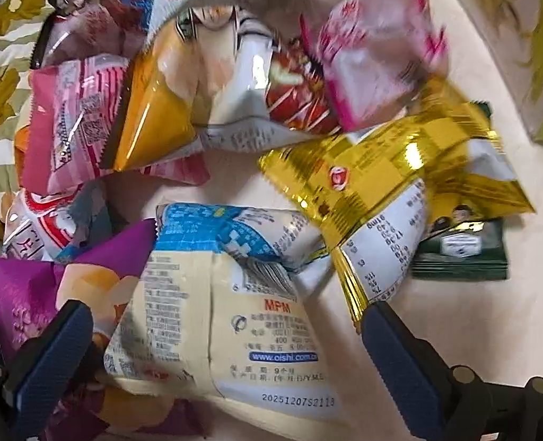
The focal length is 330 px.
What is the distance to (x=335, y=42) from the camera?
14.2cm

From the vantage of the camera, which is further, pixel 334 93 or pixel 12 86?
pixel 12 86

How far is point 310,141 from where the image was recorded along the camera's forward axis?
0.459ft

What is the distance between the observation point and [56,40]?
0.170 metres

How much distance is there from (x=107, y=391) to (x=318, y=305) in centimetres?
10.8

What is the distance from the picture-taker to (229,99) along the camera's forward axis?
13.4 cm

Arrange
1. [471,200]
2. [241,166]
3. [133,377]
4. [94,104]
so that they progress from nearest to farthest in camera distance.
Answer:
[133,377]
[471,200]
[94,104]
[241,166]

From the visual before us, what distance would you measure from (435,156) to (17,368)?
15.4 cm

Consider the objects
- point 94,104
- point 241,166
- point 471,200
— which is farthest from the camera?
point 241,166

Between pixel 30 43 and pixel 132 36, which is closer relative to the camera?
pixel 132 36

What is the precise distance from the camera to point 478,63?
0.146 metres

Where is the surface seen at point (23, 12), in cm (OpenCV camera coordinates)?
(-82.7, -72.4, 70.1)

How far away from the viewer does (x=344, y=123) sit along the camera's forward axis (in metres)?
0.140

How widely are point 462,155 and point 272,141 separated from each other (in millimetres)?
84

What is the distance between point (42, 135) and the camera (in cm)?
14.8

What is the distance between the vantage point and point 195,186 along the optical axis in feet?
0.634

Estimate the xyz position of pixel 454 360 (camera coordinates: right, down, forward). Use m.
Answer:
(0.087, 0.065, 0.125)

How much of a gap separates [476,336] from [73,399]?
184 millimetres

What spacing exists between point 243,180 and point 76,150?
0.315ft

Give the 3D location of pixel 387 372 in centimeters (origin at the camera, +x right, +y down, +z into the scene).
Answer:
(3.7, 4.6, 8.8)

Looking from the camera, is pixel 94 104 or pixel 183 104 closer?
pixel 183 104

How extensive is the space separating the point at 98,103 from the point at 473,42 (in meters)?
0.221

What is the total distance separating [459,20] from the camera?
150mm
